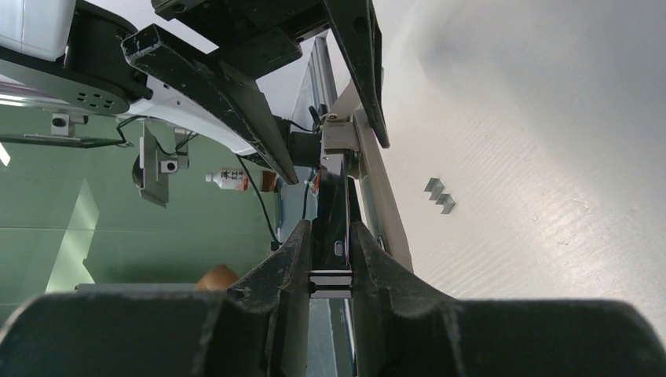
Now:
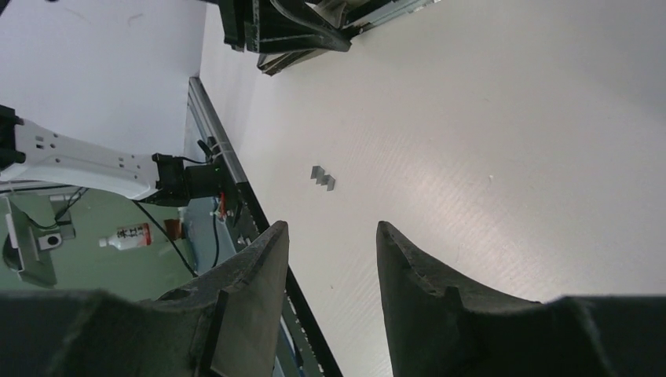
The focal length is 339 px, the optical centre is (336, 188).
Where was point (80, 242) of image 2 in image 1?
[191, 173]
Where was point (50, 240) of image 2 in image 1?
[169, 166]
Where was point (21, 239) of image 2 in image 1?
[147, 161]
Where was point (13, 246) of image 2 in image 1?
[140, 166]
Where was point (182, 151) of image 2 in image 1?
[292, 114]
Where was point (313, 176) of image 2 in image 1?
[428, 189]
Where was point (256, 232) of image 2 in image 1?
[346, 219]
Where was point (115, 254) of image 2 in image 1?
[217, 191]
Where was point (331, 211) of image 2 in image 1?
[439, 237]
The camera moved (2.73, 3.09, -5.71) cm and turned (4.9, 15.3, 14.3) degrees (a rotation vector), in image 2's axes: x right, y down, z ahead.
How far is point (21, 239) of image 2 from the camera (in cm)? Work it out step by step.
Match in image 1: (147, 161)
Lens distortion: small
Without the rotation = (147, 161) rotated by (-4.9, -15.3, -14.3) degrees = (6, 258)
Shift in y = 258 - 239 = 19 px
Pixels from centre = 258 - 188 = 70 px
Depth = (focal length × move down - pixels from centre × move ahead) / shift = (339 × 3.09 - 70 × (-5.71)) / 19 = (1047.51 - (-399.7)) / 19 = 1447.21 / 19 = 76.2 cm
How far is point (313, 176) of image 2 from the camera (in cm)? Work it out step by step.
Match in image 1: (428, 189)
Lens distortion: small
Without the rotation = (428, 189) rotated by (-4.9, -15.3, -14.3) degrees = (337, 206)
Shift in y = 206 - 176 = 30 px
Pixels from centre = 206 - 188 = 18 px
Depth = (focal length × move down - pixels from centre × move ahead) / shift = (339 × 3.09 - 18 × (-5.71)) / 30 = (1047.51 - (-102.78)) / 30 = 1150.29 / 30 = 38.3 cm
